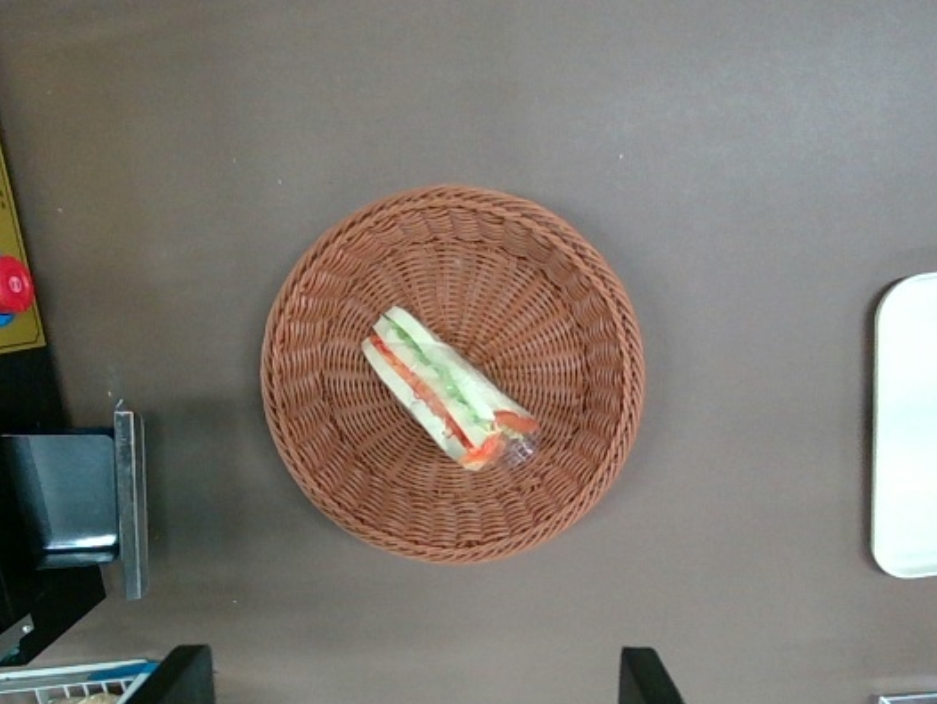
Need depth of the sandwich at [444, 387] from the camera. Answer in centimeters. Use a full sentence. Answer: The sandwich at [444, 387] sits 48 cm from the camera.
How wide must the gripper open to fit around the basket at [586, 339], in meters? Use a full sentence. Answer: The estimated width of the basket at [586, 339] is 0.29 m.
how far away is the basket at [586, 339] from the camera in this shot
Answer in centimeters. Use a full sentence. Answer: The camera sees the basket at [586, 339] at a depth of 55 cm.
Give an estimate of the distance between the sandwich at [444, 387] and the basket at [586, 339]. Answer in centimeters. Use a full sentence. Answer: The real-world distance between the sandwich at [444, 387] and the basket at [586, 339] is approximately 14 cm.
